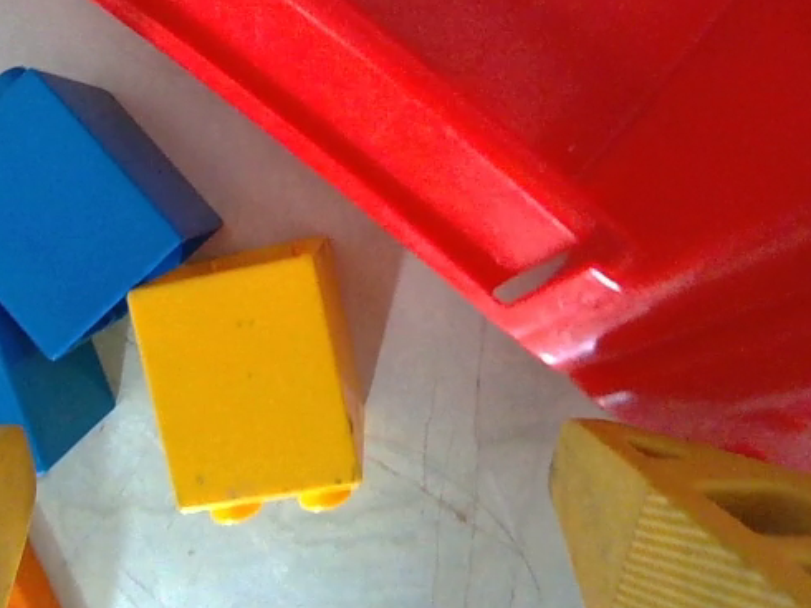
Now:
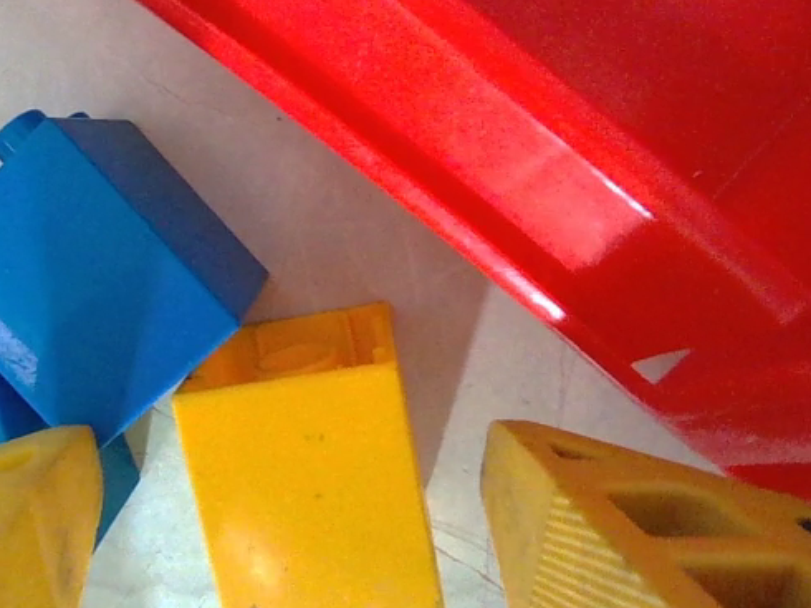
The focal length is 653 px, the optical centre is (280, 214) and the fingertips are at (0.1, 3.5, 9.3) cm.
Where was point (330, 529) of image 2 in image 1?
[261, 403]
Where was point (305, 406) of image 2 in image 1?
[240, 297]
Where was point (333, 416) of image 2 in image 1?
[261, 304]
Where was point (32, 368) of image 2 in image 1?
[13, 277]
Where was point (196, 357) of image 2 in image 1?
[149, 265]
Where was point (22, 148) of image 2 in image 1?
[7, 93]
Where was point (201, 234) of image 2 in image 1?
[156, 172]
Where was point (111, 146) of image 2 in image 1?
[85, 99]
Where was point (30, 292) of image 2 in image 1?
[12, 213]
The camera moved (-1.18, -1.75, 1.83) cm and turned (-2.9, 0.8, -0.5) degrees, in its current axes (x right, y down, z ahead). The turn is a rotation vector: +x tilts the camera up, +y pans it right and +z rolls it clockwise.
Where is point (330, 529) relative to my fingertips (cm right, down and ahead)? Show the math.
In image 1: (261, 403)
Lens distortion: small
Corrected for the turn = (261, 403) rotated by (2.9, -0.8, 0.5) degrees = (251, 368)
Shift in y = 368 − 529 = -161 px
Pixels from centre = 368 − 214 = 154 px
Depth = (focal length × move down − pixels from centre × move ahead) ÷ shift = (653 × (-1.75) − 154 × 1.83) ÷ (-161) = (-1142.75 − 281.82) ÷ (-161) = -1424.57 ÷ (-161) = 8.8 cm
Right of the camera = (x − centre x) × depth ÷ focal length = (330 − 280) × 8.8 ÷ 653 = 0.7 cm
Down from the camera = (y − centre y) × depth ÷ focal length = (529 − 214) × 8.8 ÷ 653 = 4.2 cm
From the fingertips = (right, down, depth) − fingertips = (0.7, 4.2, 8.8) − (0.1, 3.5, 9.3) = (0.6, 0.7, -0.5) cm
Between the fingers? yes
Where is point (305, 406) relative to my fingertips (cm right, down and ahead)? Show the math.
In image 1: (240, 297)
Lens distortion: small
Corrected for the turn = (240, 297) rotated by (2.9, -0.8, 0.5) degrees = (230, 263)
Shift in y = 263 − 406 = -143 px
Pixels from centre = 263 − 214 = 49 px
Depth = (focal length × move down − pixels from centre × move ahead) ÷ shift = (653 × (-1.75) − 49 × 1.83) ÷ (-143) = (-1142.75 − 89.67) ÷ (-143) = -1232.42 ÷ (-143) = 8.6 cm
Right of the camera = (x − centre x) × depth ÷ focal length = (305 − 280) × 8.6 ÷ 653 = 0.3 cm
Down from the camera = (y − centre y) × depth ÷ focal length = (406 − 214) × 8.6 ÷ 653 = 2.5 cm
From the fingertips = (right, down, depth) − fingertips = (0.3, 2.5, 8.6) − (0.1, 3.5, 9.3) = (0.2, -1.0, -0.7) cm
Between the fingers? maybe
